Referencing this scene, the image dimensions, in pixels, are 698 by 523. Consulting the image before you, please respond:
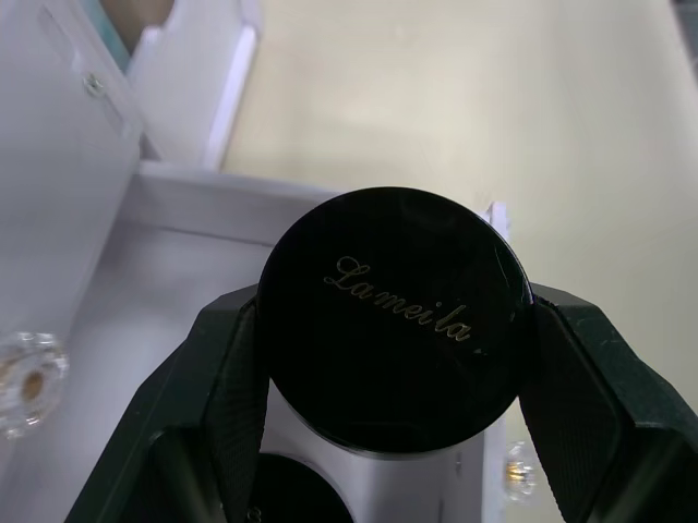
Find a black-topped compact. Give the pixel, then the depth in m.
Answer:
(398, 316), 0.078 m

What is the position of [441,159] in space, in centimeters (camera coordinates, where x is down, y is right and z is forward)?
(-4.8, 4.5, 20.8)

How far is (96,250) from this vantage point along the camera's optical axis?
0.343ft

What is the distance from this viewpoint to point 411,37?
24.2 centimetres

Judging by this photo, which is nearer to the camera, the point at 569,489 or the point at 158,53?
the point at 569,489

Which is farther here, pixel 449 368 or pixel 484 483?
pixel 484 483

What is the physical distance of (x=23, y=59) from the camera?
0.08m

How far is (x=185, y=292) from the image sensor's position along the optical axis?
150 millimetres

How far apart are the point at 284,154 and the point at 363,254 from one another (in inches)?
5.65

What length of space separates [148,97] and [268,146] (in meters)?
0.08

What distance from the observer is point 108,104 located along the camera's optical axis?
10.3cm

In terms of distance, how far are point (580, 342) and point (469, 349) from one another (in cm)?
1.8

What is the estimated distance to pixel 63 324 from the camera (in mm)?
96

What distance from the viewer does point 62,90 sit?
0.291 feet

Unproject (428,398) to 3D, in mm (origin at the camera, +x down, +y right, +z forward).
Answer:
(24, 14, 74)

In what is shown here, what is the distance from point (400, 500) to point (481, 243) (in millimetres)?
100

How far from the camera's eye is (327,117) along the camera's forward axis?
22.0 cm

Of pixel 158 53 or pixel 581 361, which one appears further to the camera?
pixel 158 53
